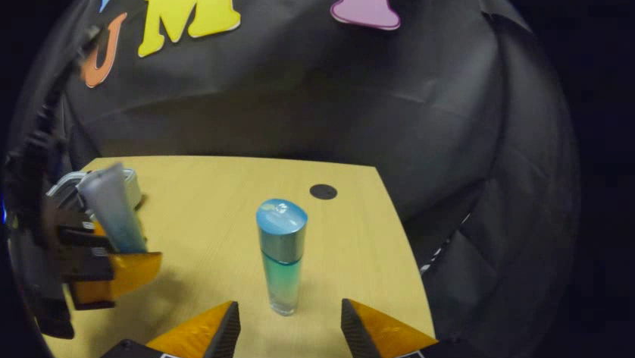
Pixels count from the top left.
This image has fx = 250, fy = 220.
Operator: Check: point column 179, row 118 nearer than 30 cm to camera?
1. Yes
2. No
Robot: 2.
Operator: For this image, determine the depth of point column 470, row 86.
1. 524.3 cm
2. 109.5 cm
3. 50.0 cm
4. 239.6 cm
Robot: 3.
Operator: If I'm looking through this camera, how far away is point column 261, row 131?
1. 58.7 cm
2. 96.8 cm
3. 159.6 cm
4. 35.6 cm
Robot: 1.
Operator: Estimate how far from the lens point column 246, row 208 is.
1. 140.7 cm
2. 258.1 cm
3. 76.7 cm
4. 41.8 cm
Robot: 4.
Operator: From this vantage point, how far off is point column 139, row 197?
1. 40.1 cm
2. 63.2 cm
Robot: 1.
